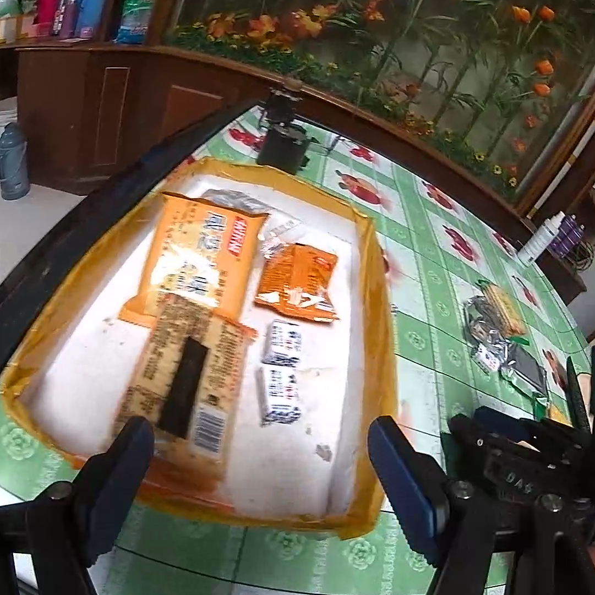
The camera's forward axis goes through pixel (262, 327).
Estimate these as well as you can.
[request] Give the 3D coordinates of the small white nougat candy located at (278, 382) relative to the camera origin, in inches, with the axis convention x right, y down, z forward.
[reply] (0.4, 1.3, 7.9)
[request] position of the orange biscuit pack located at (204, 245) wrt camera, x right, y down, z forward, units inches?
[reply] (-1.5, -2.2, 8.7)
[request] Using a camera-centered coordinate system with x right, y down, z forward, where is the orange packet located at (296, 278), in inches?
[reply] (1.1, -1.6, 10.4)
